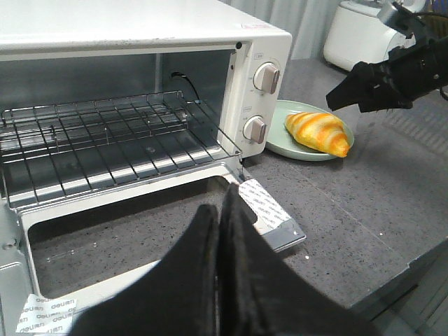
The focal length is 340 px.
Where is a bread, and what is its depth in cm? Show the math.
Pixel: (319, 131)
Edge pixels: (312, 147), (324, 114)
Span in pixels = √((324 − 312)² + (147 − 114)²) = 35 px
Physical span ≈ 6.0 cm
Depth = focal length × physical span ÷ span in pixels = 340 × 6.0 ÷ 35 = 58.3 cm
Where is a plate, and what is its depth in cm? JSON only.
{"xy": [281, 143], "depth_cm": 58.5}
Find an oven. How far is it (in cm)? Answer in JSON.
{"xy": [136, 105], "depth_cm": 56.6}
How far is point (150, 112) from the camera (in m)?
0.570
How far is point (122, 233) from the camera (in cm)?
38.4
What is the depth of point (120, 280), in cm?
29.9
